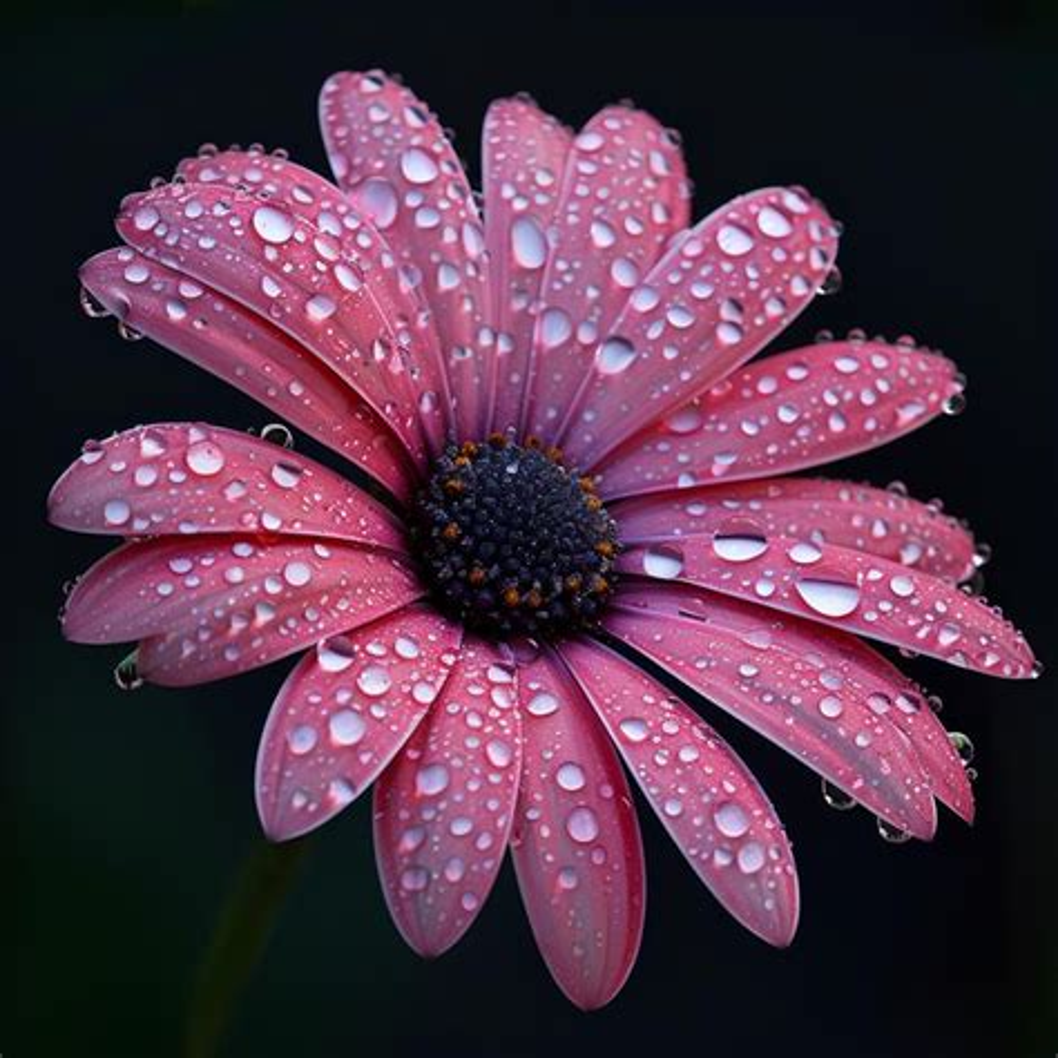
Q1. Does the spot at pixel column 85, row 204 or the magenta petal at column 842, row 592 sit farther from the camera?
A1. The spot at pixel column 85, row 204.

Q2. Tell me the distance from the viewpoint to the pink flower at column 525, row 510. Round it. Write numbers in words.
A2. Fifteen centimetres.

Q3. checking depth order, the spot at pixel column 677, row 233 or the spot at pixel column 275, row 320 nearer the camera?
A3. The spot at pixel column 275, row 320.

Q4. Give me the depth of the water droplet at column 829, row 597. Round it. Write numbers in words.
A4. Fourteen centimetres.

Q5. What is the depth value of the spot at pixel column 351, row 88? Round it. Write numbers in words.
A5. Fifteen centimetres.

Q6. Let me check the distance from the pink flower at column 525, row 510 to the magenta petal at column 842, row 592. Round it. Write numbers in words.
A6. Two centimetres.

